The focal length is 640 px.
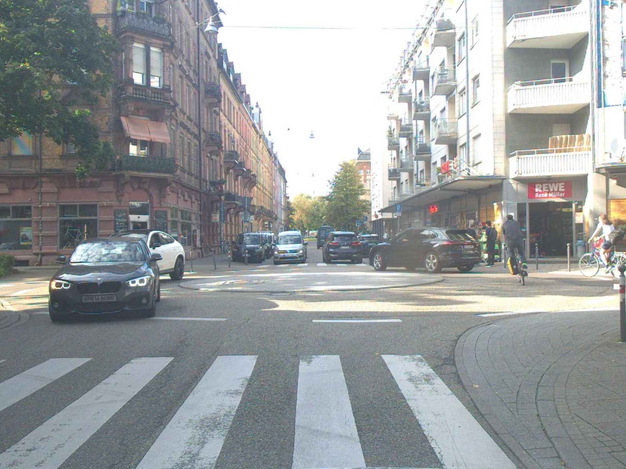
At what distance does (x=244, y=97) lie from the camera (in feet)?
250

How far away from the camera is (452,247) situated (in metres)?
21.7

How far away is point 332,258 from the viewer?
3386cm

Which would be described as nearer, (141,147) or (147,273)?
(147,273)

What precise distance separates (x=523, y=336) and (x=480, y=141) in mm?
22809

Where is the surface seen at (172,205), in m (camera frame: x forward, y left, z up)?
(35.41, 7.70, 1.50)

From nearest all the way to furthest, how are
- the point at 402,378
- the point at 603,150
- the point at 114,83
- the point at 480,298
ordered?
the point at 402,378 < the point at 480,298 < the point at 603,150 < the point at 114,83

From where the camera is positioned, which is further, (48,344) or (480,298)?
(480,298)

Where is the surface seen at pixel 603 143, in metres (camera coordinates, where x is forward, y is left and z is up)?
(25.06, -11.64, 3.48)

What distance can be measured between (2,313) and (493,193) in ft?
72.3

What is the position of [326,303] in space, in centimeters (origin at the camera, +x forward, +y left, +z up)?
(1322, -29, -136)

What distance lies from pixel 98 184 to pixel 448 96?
64.5 feet

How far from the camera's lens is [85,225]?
115ft

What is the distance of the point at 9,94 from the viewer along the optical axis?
26.8 meters

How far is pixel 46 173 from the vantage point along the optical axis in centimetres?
3288

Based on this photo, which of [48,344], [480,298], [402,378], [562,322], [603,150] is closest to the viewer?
[402,378]

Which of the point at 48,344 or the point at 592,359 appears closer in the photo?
the point at 592,359

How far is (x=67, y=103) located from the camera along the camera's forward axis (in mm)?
28354

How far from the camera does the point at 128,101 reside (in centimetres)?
3234

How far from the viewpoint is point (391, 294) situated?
14.5 meters

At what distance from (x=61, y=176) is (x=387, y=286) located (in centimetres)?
2253

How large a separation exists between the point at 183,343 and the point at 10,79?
1897 centimetres

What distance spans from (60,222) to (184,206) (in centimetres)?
883
